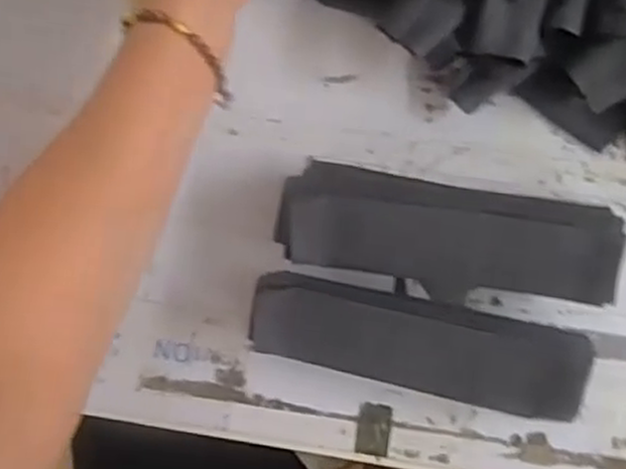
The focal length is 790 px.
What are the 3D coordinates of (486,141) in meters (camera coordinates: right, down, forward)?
(0.113, -0.061, 0.522)

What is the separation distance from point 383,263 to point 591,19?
0.619ft

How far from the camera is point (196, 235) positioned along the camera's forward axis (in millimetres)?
533

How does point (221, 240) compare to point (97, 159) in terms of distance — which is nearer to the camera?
point (97, 159)

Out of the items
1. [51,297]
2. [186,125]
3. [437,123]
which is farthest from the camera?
[437,123]

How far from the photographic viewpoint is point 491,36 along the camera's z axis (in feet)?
1.538

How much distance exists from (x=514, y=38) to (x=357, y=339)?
20.0 cm

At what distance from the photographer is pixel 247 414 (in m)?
0.514

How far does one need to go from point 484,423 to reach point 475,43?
0.233m

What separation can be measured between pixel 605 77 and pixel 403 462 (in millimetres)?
266

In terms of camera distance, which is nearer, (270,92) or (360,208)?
(360,208)

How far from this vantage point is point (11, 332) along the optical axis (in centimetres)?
34.8

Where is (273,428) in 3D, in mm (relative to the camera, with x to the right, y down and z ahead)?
(-26, 126, 511)

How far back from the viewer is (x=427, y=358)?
479 mm

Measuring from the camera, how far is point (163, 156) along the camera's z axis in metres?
0.398

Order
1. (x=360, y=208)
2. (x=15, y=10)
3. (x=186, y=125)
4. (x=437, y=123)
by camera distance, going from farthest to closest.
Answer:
(x=15, y=10) > (x=437, y=123) > (x=360, y=208) > (x=186, y=125)

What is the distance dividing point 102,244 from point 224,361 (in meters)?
0.170

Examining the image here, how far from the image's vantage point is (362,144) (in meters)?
0.531

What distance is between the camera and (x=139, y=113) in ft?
1.289

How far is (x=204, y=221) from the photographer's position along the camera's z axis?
1.752ft

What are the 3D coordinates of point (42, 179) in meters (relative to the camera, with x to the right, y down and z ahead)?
(-0.128, -0.026, 0.376)

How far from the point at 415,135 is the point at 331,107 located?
60 mm
